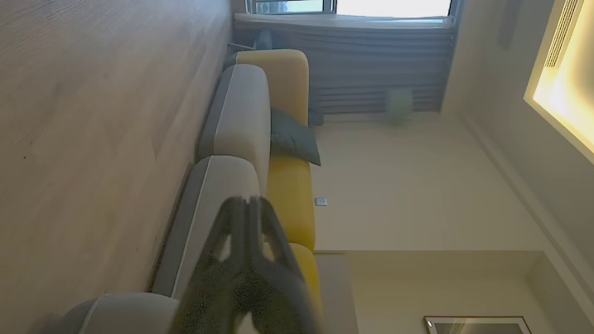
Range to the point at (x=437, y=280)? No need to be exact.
Approximately 121in.
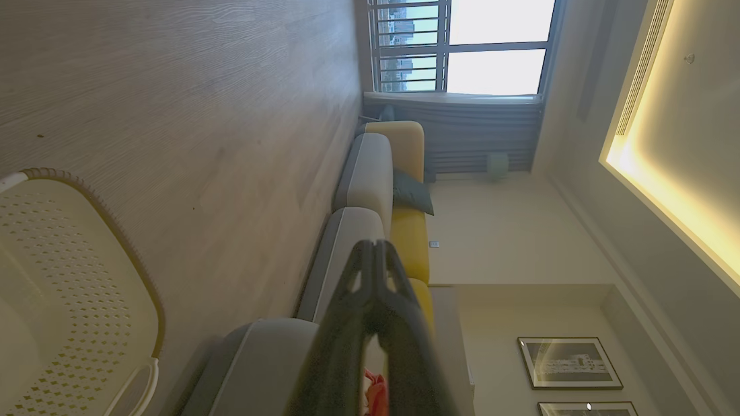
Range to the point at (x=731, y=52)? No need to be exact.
Approximately 87in.
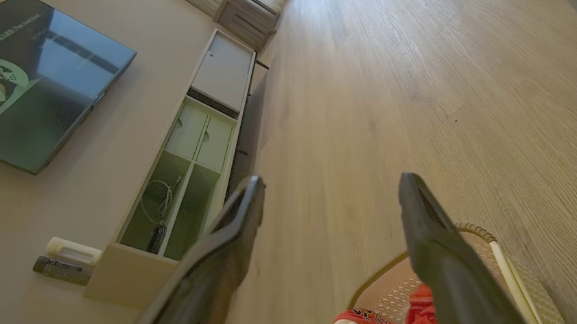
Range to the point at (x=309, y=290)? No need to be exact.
Approximately 39in.
